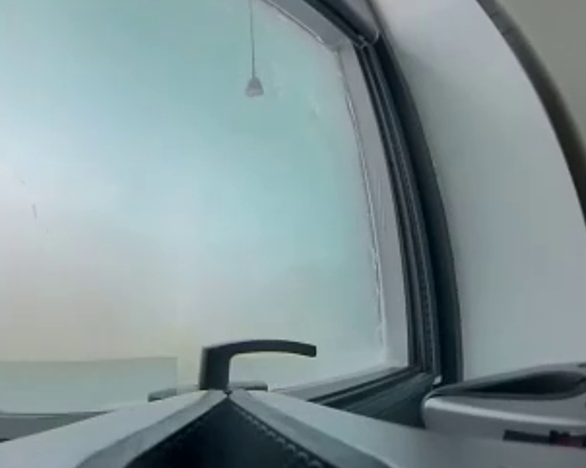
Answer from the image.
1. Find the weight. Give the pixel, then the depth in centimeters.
(253, 88), 42 centimeters
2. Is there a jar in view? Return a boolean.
False
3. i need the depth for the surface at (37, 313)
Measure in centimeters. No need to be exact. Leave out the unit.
16
